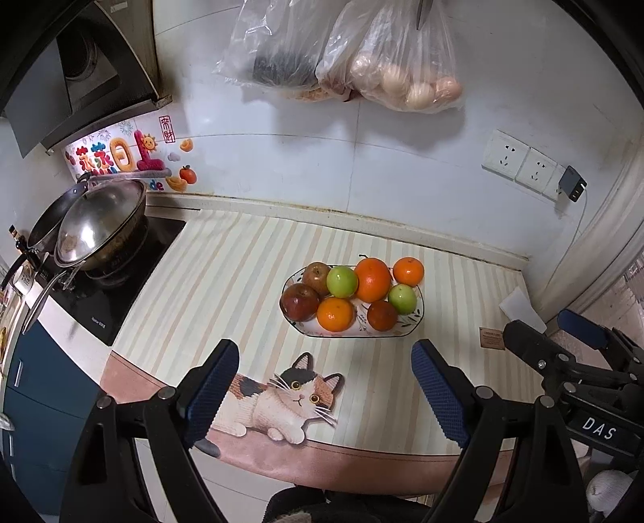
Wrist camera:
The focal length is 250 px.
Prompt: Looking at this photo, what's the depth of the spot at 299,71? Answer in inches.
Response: 10.2

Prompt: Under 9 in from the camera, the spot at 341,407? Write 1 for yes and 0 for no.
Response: 0

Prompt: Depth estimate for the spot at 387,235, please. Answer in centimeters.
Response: 60.0

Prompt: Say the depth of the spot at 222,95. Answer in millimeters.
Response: 384

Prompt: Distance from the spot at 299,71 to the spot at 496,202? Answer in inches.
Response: 19.1

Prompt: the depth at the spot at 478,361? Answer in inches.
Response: 16.3

